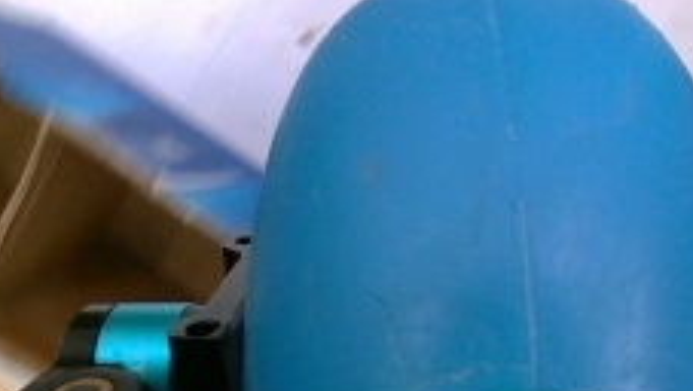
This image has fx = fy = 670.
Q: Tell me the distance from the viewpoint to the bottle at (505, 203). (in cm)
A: 7.2 cm
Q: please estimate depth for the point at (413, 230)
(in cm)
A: 7.3 cm
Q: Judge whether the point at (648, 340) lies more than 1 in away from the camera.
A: Yes
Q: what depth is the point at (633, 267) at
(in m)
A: 0.069 m
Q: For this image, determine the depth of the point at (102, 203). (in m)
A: 0.393 m
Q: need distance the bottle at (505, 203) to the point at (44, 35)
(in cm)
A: 37.5 cm
